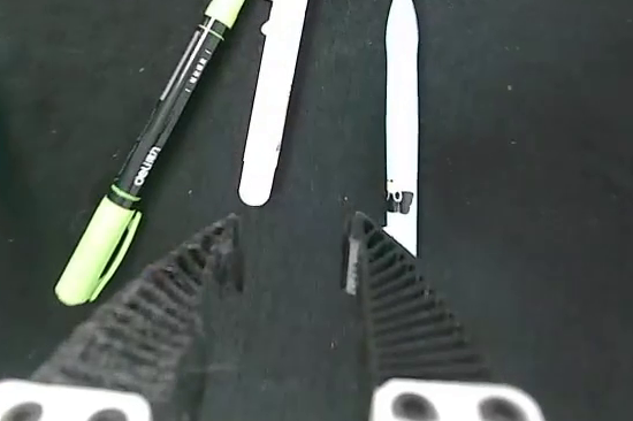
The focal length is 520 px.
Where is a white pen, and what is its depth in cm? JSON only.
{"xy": [402, 113], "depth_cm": 19.8}
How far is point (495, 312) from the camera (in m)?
0.206
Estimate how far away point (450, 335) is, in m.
0.093
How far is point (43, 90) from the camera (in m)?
0.195
